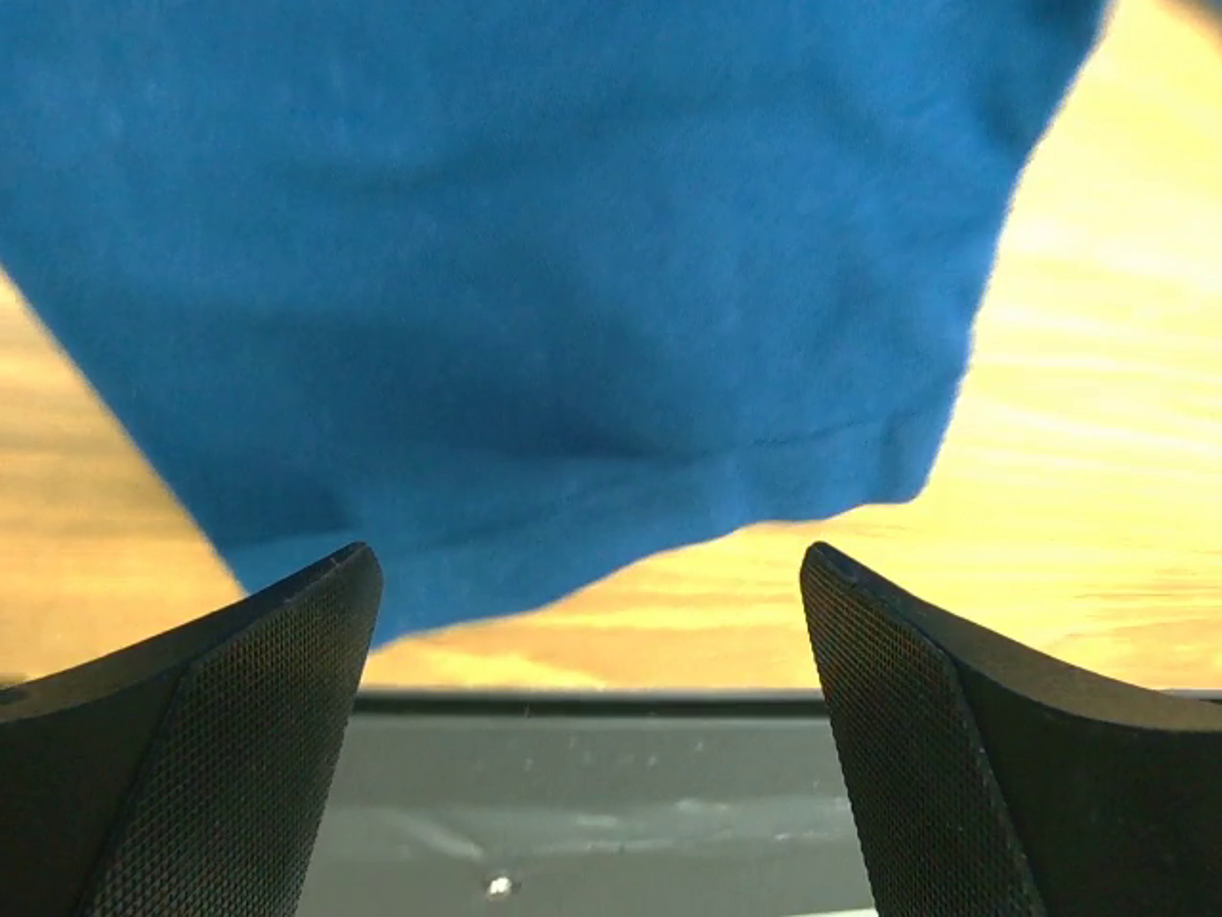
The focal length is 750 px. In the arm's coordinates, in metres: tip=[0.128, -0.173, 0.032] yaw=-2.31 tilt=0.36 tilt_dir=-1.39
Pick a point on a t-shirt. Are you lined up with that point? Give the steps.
T-shirt: pixel (520, 295)
Going straight down, the gripper lands at: (564, 494)
Error right in the image ≈ -0.006 m
Error up in the image ≈ 0.048 m
Image right, in the arm's axes = (cos(yaw), sin(yaw)) = (cos(-2.31), sin(-2.31)) = (-0.674, -0.739)
Image up, in the arm's axes = (-sin(yaw), cos(yaw)) = (0.739, -0.674)
Move = error right * image right + error up * image up = -0.006 * (-0.674, -0.739) + 0.048 * (0.739, -0.674) = (0.040, -0.028) m
Target = tip + move = (0.128, -0.173) + (0.040, -0.028) = (0.168, -0.201) m
Distance to move = sqrt(0.040^2 + (-0.028)^2) = 0.049 m
Lined up (within 0.02 m)? 0.049 >= 0.02, so no
